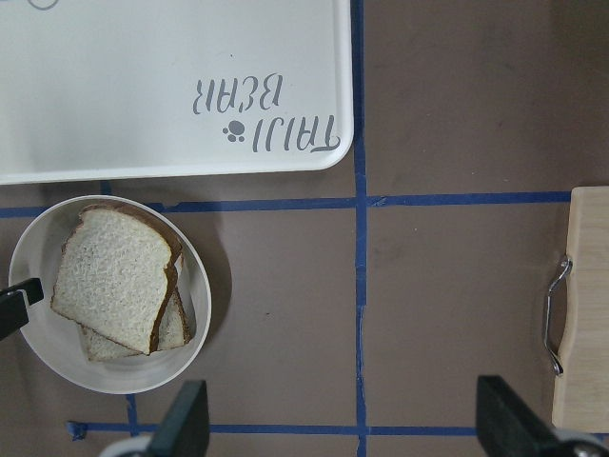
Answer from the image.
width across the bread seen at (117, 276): 109 millimeters
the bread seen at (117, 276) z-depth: 402 millimeters
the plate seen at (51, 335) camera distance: 443 millimeters
